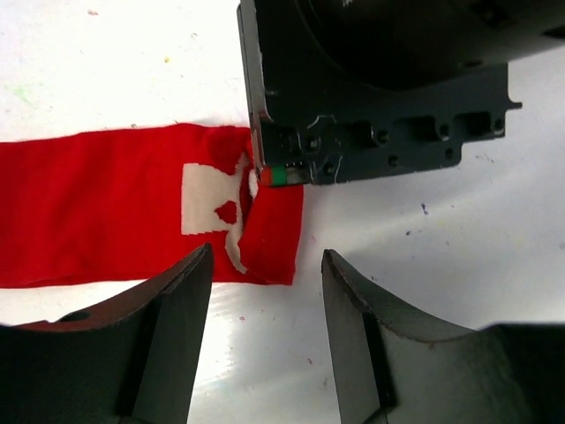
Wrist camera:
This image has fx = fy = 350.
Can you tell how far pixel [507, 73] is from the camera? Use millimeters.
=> 98 millimetres
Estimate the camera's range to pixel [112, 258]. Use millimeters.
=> 186 millimetres
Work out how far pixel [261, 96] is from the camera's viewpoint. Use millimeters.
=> 77 millimetres
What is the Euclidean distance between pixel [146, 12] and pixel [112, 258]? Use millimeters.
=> 146 millimetres
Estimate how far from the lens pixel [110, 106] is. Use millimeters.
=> 202 millimetres
